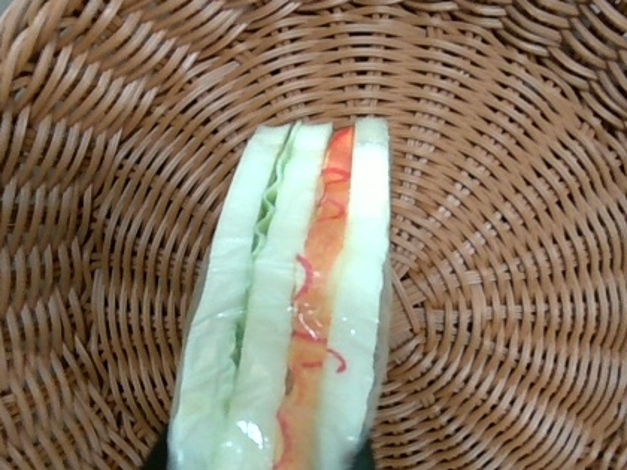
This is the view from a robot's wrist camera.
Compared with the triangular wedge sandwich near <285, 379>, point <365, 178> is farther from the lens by 1.4 inches.
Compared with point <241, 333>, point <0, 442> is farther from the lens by 1.8 inches.
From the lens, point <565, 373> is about 8.5 inches away.
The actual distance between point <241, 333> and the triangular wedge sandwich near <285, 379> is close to 0.7 inches.
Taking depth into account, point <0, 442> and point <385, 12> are 7.9 inches apart.
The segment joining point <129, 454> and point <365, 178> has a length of 5.8 inches.
